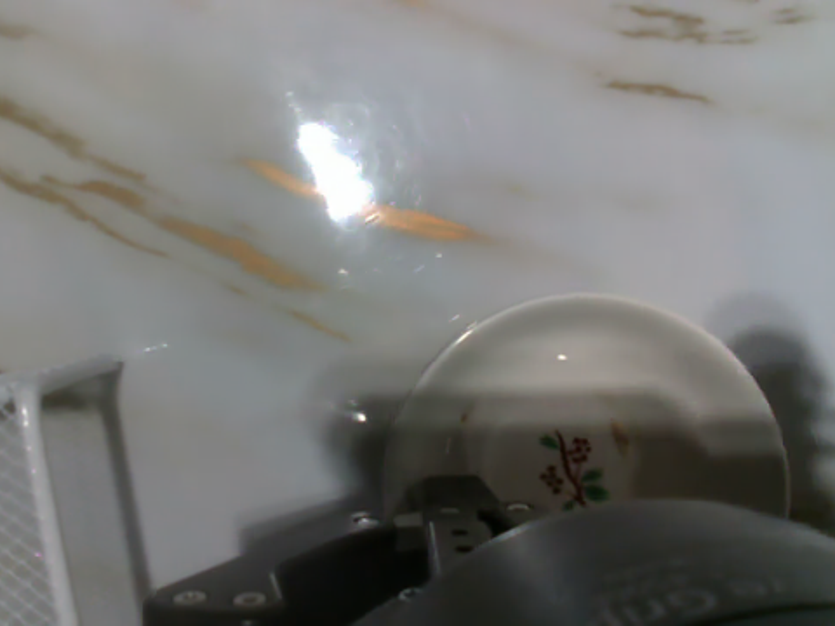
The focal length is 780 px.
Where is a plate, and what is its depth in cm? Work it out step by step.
Position in the image: (585, 402)
Endpoints: (406, 404), (766, 404)
Apparent span = 766 - 406 = 360 px
Real span ≈ 9.6 cm
Distance from the camera = focal length × real span / apparent span = 780 × 9.6 / 360 = 20.8 cm
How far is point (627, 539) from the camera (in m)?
0.090
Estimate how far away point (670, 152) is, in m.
0.218
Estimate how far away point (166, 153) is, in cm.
22.5
